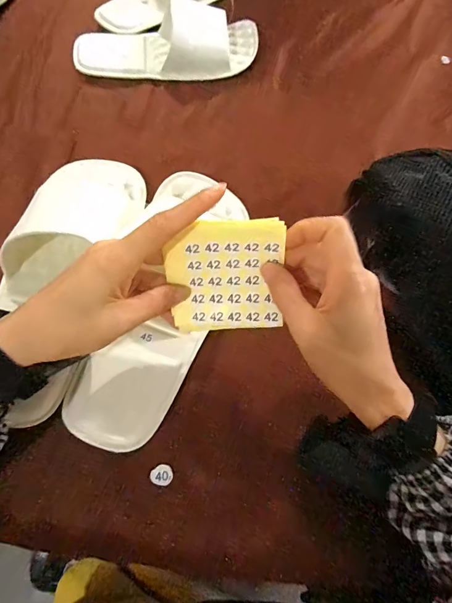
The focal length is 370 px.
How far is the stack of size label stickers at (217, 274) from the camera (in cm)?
27.1
